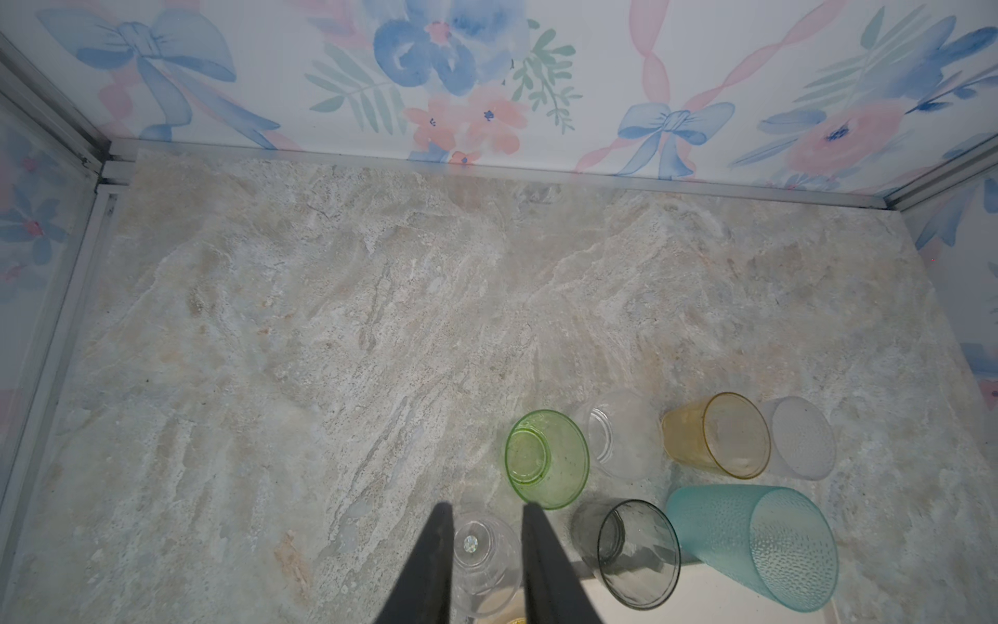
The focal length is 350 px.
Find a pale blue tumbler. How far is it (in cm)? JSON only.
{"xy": [757, 531], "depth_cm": 27.0}
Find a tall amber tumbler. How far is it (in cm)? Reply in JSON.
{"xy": [715, 432], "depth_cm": 32.6}
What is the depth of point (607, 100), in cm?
40.9
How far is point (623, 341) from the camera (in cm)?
41.9
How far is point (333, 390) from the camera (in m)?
0.345
